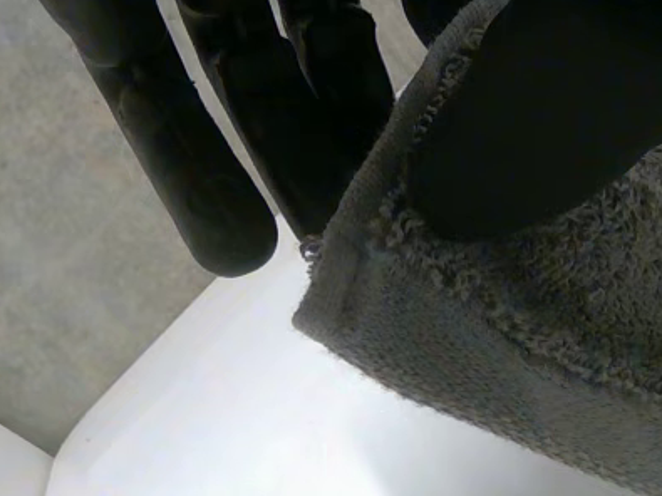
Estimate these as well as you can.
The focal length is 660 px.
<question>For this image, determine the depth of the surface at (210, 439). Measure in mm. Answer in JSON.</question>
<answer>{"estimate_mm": 427}</answer>
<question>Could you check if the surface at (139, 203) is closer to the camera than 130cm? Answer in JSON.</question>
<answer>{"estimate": true}</answer>
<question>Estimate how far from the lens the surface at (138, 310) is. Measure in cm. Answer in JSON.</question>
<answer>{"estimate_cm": 71.0}</answer>
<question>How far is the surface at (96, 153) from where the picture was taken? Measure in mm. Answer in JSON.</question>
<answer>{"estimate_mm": 671}</answer>
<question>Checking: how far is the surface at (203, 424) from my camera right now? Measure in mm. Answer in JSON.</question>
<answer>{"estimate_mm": 455}</answer>
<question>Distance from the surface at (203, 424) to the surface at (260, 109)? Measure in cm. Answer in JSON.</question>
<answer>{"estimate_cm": 35.8}</answer>
